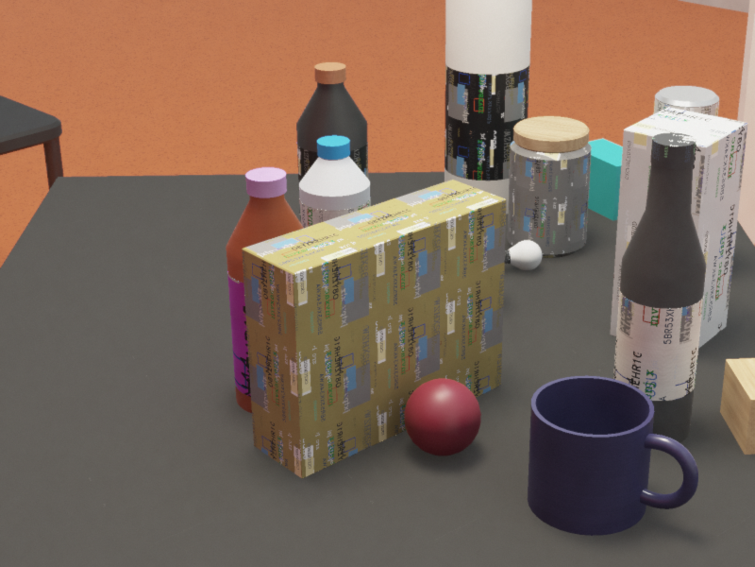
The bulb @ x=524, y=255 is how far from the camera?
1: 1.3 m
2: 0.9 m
1

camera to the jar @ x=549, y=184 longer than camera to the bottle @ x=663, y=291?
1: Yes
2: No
1

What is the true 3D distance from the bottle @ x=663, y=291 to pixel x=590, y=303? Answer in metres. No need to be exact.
0.3 m

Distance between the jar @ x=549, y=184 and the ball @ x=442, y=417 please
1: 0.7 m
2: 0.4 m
2

